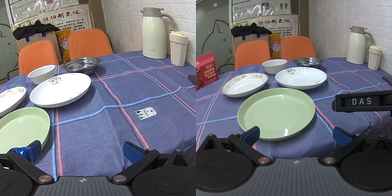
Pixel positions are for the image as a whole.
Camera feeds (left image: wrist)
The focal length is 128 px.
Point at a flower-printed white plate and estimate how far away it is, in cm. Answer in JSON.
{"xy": [61, 90], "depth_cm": 38.1}
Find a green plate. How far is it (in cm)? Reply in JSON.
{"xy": [17, 129], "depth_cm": 27.2}
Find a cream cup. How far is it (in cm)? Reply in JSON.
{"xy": [178, 49], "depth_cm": 35.6}
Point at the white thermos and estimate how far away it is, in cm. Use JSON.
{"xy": [154, 32], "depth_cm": 42.0}
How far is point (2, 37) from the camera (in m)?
1.143
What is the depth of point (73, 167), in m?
0.180
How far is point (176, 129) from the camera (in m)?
0.188
